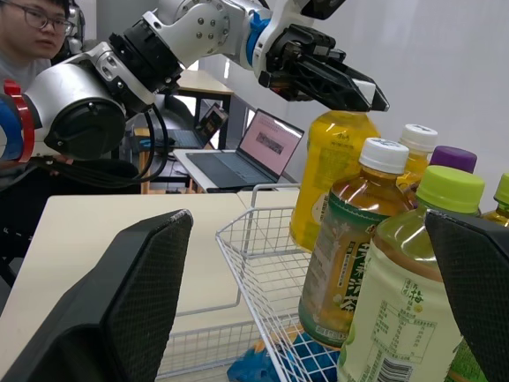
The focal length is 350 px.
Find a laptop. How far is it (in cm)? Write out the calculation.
Pixel: (259, 161)
Edges: (211, 180), (297, 128)
Size in the image = sqrt((297 - 211)^2 + (180 - 128)^2) = 100 px
Physical size ≈ 36.1 cm
Depth = focal length * physical size / size in the image = 350 * 36.1 / 100 = 126.3 cm
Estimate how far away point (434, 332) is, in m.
0.17
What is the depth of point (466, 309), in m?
0.08
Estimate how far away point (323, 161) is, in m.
0.27
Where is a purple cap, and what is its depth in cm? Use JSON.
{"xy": [455, 158], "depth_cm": 23.4}
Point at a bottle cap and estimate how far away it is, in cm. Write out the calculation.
Pixel: (383, 155)
Edges: (363, 150), (406, 161)
Size in the image = sqrt((406 - 363)^2 + (161 - 150)^2) = 44 px
Physical size ≈ 2.7 cm
Depth = focal length * physical size / size in the image = 350 * 2.7 / 44 = 21.5 cm
